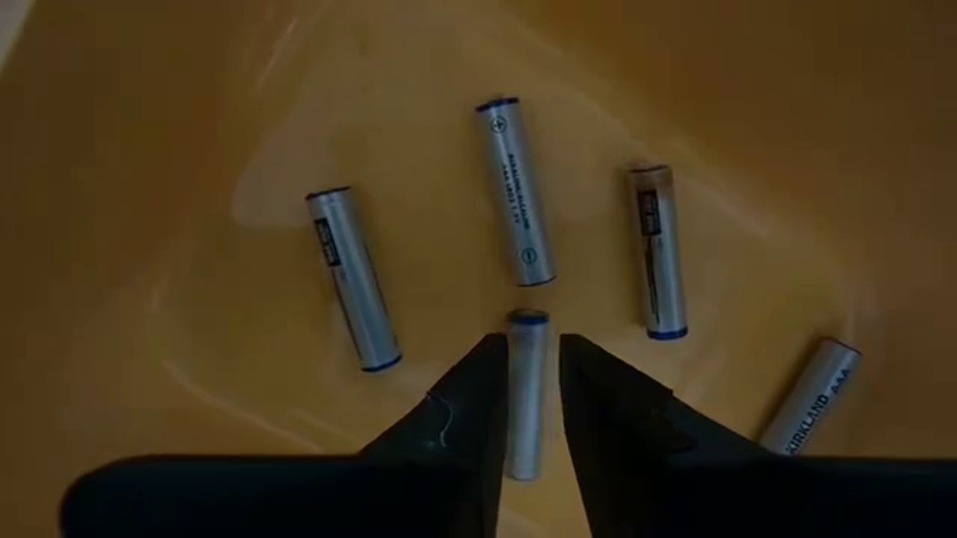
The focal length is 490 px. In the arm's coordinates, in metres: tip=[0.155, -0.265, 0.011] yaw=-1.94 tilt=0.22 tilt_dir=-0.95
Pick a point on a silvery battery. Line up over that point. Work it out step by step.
Silvery battery: pixel (525, 351)
Where the gripper would land: (515, 333)
Error right in the image ≈ 0.002 m
Error up in the image ≈ -0.006 m
Image right, in the arm's axes = (cos(yaw), sin(yaw)) = (cos(-1.94), sin(-1.94)) = (-0.361, -0.933)
Image up, in the arm's axes = (-sin(yaw), cos(yaw)) = (0.933, -0.361)
Move = error right × image right + error up × image up = 0.002 × (-0.361, -0.933) + (-0.006) × (0.933, -0.361) = (-0.006, 0.000) m
New position = tip + move = (0.155, -0.265) + (-0.006, 0.000) = (0.149, -0.265) m
Length of the move = √((-0.006)² + 0.000²) = 0.006 m
Lined up already (within 0.02 m)? 0.006 < 0.02, so yes
